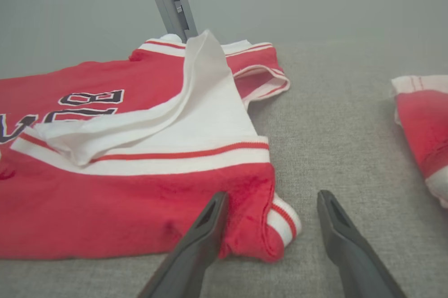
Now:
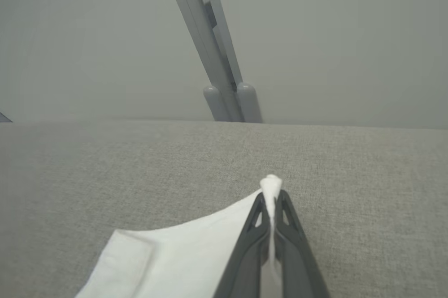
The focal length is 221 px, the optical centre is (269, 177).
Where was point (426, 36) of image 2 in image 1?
[305, 13]
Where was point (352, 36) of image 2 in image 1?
[259, 17]
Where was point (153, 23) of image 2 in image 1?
[106, 11]
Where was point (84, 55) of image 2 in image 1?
[36, 45]
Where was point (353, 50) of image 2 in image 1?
[261, 27]
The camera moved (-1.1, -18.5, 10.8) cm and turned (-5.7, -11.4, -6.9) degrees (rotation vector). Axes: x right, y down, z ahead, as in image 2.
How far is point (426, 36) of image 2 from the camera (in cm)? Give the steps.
Match in image 1: (305, 13)
Lens distortion: too large to triangulate
Depth by eye ~ 30.5 cm
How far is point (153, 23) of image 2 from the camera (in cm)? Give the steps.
Match in image 1: (106, 11)
Lens distortion: too large to triangulate
Depth by eye ~ 40.5 cm
